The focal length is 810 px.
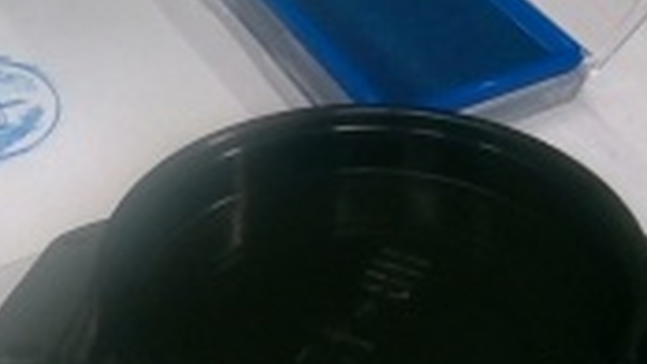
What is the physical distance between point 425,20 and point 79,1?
11.0cm

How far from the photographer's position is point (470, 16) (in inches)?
10.59

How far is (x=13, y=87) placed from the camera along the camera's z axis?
0.23 metres

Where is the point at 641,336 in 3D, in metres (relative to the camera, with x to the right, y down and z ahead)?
(0.029, 0.014, 0.074)

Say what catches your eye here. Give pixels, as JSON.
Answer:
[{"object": "black cap", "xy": [373, 306]}]

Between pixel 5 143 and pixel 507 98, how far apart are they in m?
0.14

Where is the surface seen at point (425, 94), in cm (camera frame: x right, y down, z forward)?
(2.9, -2.4, 23.6)

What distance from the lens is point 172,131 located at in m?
0.23

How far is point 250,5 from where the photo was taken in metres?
0.26

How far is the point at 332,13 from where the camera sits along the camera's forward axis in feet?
0.84

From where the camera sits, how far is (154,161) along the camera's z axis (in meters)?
0.22

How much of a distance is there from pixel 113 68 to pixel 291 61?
53 millimetres

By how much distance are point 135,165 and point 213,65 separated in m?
0.05

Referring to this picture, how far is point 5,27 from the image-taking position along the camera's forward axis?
0.24 metres

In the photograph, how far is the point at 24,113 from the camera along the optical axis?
0.723ft
